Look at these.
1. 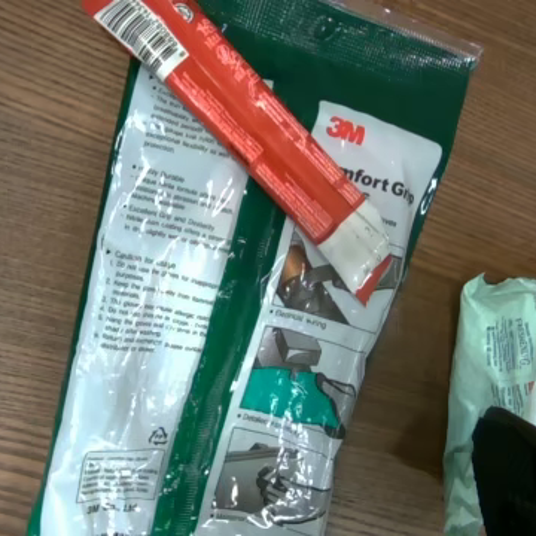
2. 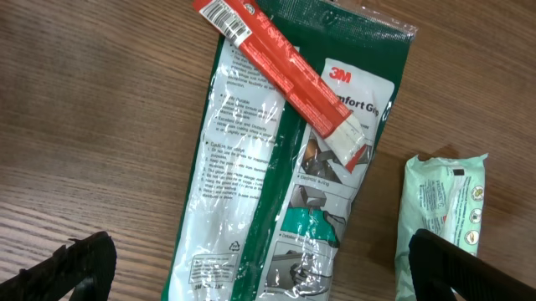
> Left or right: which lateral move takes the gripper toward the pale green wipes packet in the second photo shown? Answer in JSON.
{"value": "right"}
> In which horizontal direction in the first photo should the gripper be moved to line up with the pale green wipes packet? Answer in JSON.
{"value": "right"}
